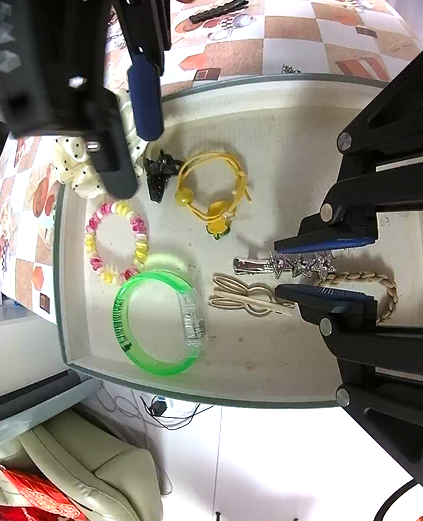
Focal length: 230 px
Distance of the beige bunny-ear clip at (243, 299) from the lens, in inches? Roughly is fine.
6 in
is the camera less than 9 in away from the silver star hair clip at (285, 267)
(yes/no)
yes
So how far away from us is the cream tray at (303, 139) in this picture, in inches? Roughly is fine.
6 in
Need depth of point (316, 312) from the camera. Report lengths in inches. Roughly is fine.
3 in
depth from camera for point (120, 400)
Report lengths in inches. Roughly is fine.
34 in
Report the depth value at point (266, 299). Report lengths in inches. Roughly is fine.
6 in
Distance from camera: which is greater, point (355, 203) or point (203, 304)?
point (203, 304)
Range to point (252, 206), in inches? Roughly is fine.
6 in
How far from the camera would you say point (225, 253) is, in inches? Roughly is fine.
6 in
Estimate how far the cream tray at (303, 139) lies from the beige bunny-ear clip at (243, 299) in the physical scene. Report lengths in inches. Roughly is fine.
5 in
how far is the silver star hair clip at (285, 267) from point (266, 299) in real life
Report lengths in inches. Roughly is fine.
1 in
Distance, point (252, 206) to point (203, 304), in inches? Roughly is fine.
3 in
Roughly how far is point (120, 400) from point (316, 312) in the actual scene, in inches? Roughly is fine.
43 in
